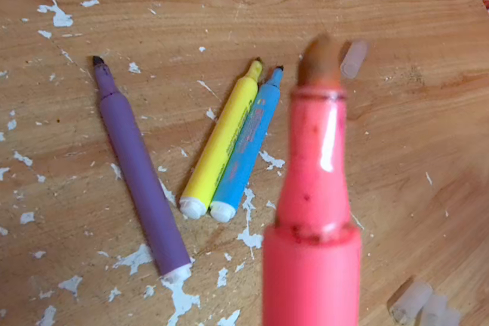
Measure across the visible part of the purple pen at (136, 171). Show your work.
Physical size ~ 12.4 cm
Endpoints: (92, 58), (181, 283)
Size in the image = sqrt((181 - 92)**2 + (283 - 58)**2) = 242 px
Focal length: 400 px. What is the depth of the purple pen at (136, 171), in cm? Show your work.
Depth = focal length * physical size / size in the image = 400 * 12.4 / 242 = 20.5 cm
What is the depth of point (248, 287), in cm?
23.6
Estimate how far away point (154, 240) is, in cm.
20.6
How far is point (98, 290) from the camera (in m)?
0.193
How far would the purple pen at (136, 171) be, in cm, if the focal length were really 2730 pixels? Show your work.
Depth = focal length * physical size / size in the image = 2730 * 12.4 / 242 = 139.9 cm
